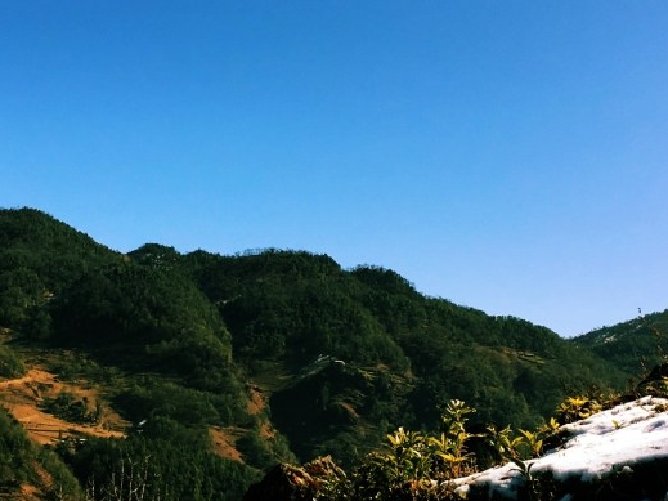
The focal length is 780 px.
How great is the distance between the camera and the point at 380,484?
965cm

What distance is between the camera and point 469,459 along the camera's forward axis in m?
9.76

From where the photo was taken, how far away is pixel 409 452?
9588 mm

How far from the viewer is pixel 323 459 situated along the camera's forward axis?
12.2 meters

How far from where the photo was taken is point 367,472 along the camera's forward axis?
9997 millimetres

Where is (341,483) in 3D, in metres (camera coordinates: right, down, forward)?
(0.07, 3.22, 10.58)

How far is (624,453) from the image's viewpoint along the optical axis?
24.2 ft

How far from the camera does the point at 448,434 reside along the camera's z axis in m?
9.87

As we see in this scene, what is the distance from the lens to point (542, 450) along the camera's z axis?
9085 mm

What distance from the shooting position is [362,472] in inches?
398
